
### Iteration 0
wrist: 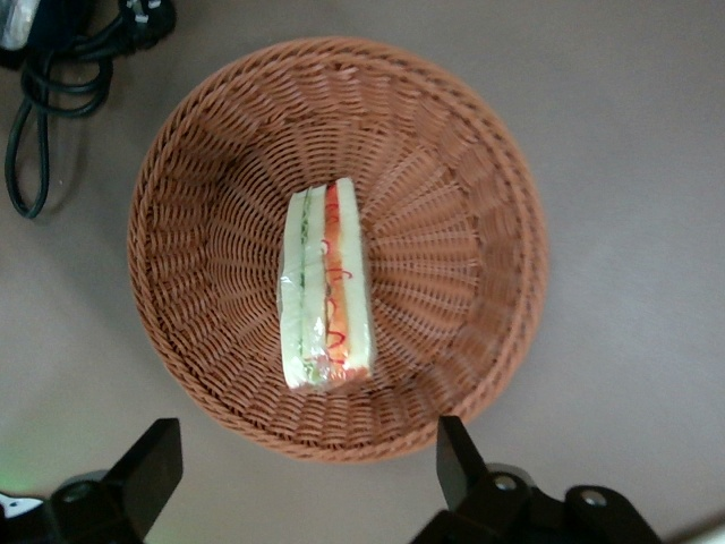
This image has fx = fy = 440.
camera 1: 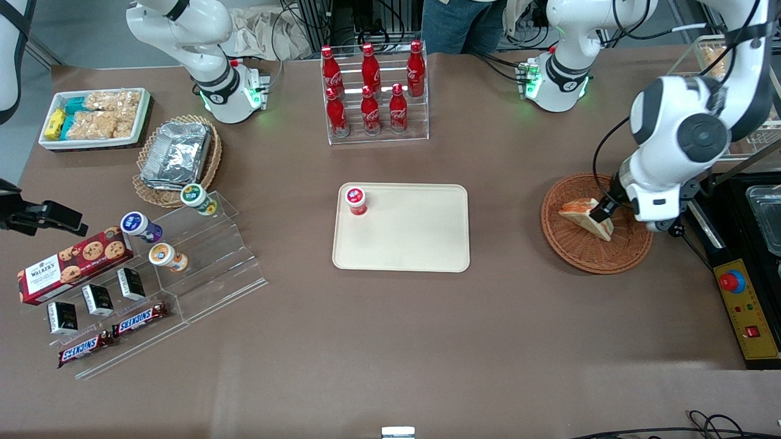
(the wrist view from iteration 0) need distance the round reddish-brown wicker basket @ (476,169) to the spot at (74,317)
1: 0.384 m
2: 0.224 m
1
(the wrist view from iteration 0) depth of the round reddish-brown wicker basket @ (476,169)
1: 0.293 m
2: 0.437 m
1

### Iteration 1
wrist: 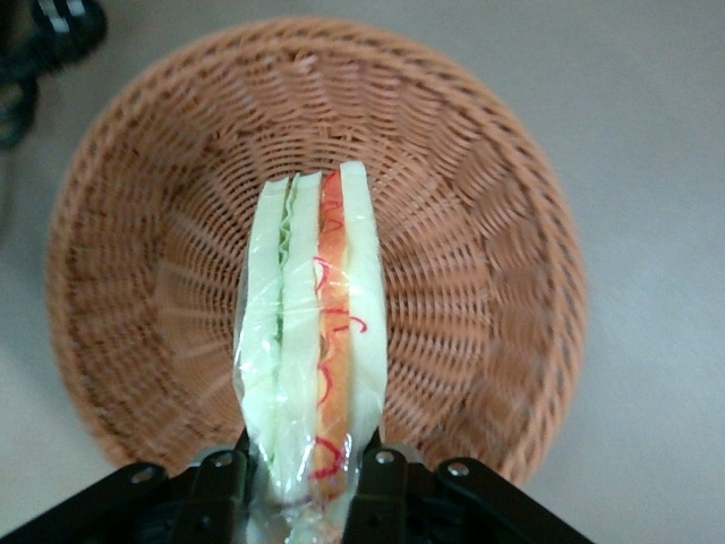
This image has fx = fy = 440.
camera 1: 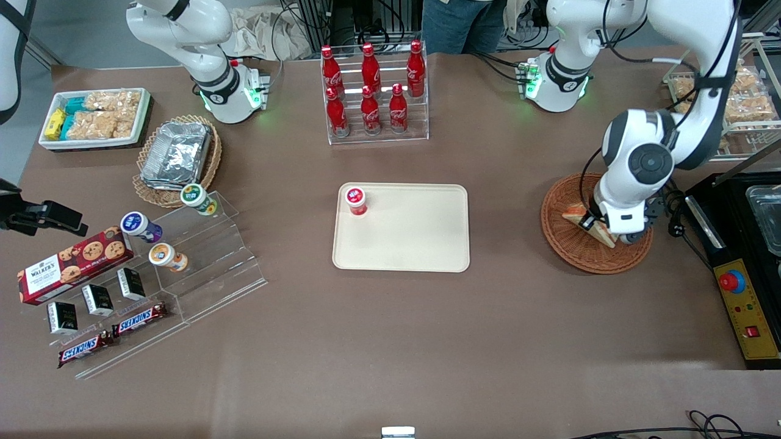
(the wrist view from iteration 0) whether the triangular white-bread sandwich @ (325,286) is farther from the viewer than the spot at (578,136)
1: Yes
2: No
2
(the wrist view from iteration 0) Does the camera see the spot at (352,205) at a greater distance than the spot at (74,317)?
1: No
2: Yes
1
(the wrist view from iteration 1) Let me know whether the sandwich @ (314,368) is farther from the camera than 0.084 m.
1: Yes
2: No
1
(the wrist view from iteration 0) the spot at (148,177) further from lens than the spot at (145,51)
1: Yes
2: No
2
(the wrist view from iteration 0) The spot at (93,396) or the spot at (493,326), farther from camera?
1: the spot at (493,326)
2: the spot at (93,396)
2
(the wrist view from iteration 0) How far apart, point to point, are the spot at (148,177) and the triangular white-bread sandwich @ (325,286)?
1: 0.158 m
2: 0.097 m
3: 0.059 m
1
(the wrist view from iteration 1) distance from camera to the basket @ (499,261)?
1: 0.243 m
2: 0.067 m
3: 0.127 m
1
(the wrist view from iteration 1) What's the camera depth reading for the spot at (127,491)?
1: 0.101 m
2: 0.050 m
1
